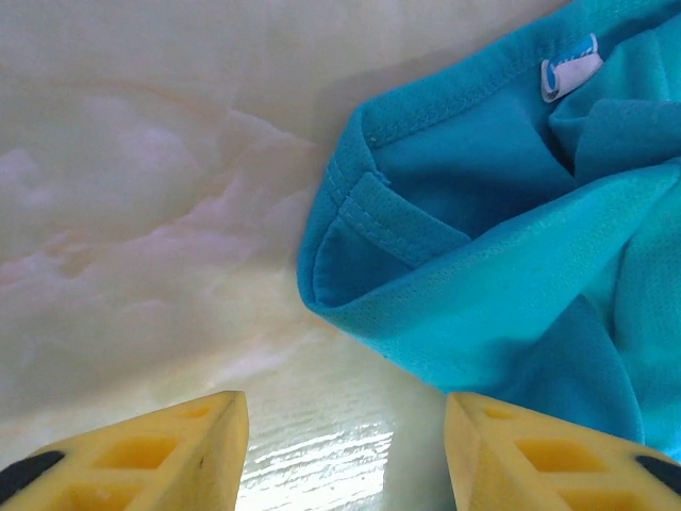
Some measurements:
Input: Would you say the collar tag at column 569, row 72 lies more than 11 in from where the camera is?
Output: no
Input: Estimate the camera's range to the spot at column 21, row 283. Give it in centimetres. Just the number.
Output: 8.8
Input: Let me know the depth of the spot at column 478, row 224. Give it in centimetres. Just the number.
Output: 12.6
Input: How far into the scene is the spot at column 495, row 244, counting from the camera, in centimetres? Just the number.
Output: 10.2
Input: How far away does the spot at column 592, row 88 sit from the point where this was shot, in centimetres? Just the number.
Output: 13.7
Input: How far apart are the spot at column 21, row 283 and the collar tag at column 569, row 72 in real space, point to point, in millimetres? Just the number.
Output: 164
